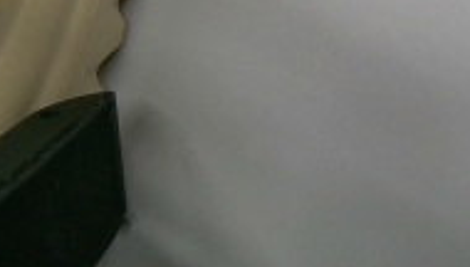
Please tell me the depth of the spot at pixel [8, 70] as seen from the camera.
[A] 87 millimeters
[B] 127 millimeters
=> [B]
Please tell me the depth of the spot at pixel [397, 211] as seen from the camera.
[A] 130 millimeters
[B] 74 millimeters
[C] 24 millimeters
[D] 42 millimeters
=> [A]
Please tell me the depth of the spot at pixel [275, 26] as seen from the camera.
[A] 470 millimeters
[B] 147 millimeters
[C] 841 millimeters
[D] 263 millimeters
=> [B]
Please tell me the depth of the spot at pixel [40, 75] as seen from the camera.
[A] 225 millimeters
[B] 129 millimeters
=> [B]
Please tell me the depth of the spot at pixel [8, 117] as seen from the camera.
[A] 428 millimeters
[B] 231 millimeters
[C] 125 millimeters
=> [C]
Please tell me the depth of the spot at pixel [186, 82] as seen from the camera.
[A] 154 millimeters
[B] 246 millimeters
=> [A]
